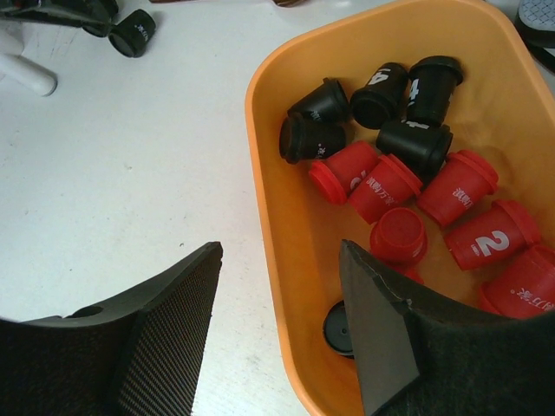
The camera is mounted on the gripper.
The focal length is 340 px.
Comparing point (257,51) with the basket at (264,186), the object at greater depth is point (257,51).
The 3D distance between the basket at (264,186) and point (411,233) comes to 0.089 m.
From the lens, point (284,139) is about 0.243 m away.
Of point (432,302) and point (175,71), the shallower in depth is point (432,302).
The estimated depth of point (432,80) from the camera is 0.230 m.
When point (13,291) and point (411,233) are compared by camera distance, the farther is point (13,291).
A string stretched from point (175,71) to point (257,51) would measure 0.089 m.
The direct distance between point (432,302) and point (13,291) works out to 0.384 m.
